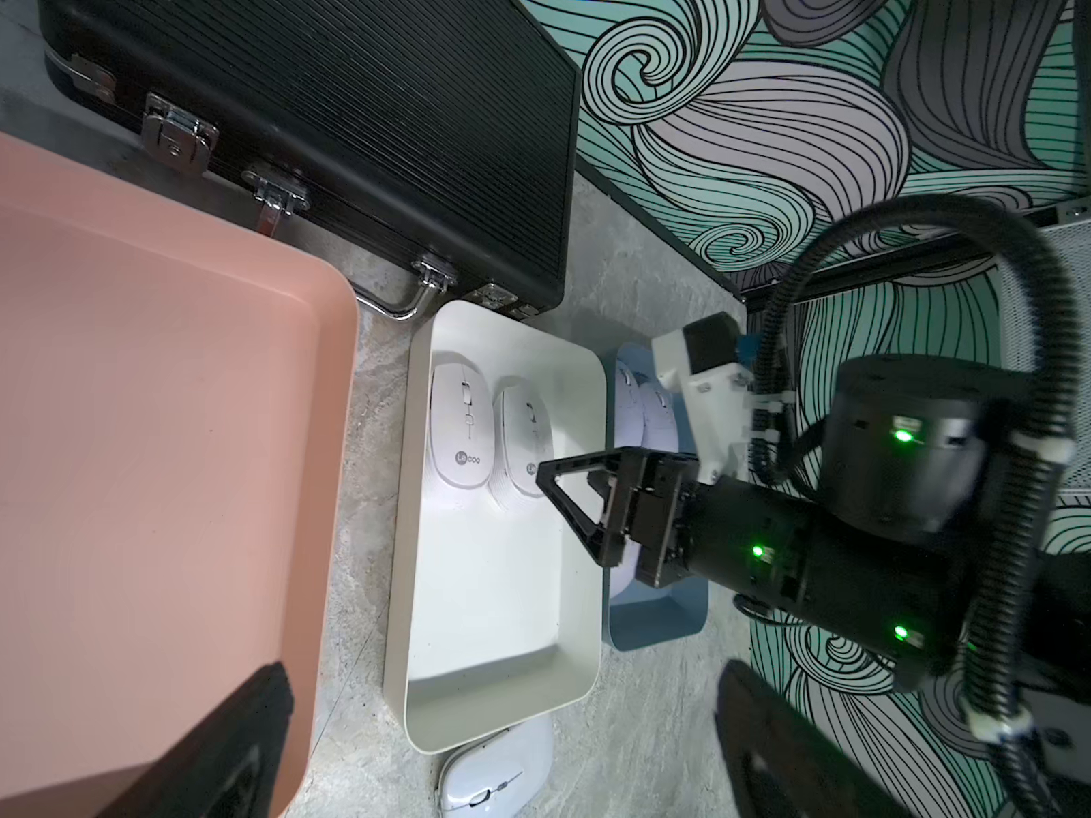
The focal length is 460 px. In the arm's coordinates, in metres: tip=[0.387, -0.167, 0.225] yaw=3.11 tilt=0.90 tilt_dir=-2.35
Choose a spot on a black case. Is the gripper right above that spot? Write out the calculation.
Black case: at (408, 103)
Where the gripper would land: (252, 560)
Error right in the image ≈ 0.050 m
Error up in the image ≈ 0.248 m
Image right, in the arm's axes = (cos(yaw), sin(yaw)) = (cos(3.11), sin(3.11)) = (-1.000, 0.032)
Image up, in the arm's axes = (-sin(yaw), cos(yaw)) = (-0.032, -1.000)
Move = error right × image right + error up × image up = 0.050 × (-1.000, 0.032) + 0.248 × (-0.032, -1.000) = (-0.058, -0.246) m
Target = tip + move = (0.387, -0.167) + (-0.058, -0.246) = (0.329, -0.413) m
Distance to move = √((-0.058)² + (-0.246)²) = 0.253 m
Lined up (within 0.02 m)? 0.253 ≥ 0.02, so no
